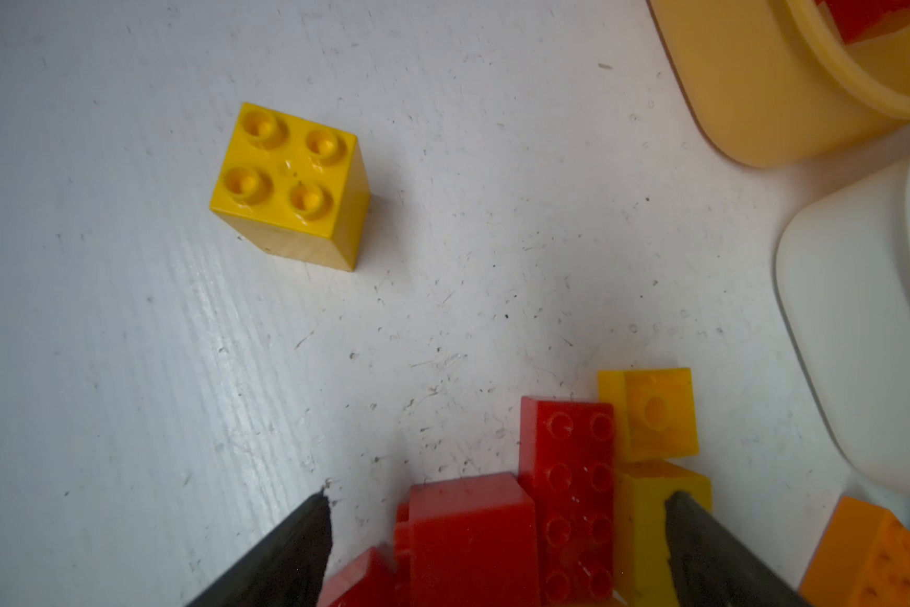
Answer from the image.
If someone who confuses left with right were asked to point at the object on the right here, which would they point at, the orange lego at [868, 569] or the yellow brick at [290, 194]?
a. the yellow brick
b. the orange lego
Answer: a
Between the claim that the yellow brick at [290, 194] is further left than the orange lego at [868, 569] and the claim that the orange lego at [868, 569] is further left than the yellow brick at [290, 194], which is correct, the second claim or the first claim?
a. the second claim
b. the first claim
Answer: b
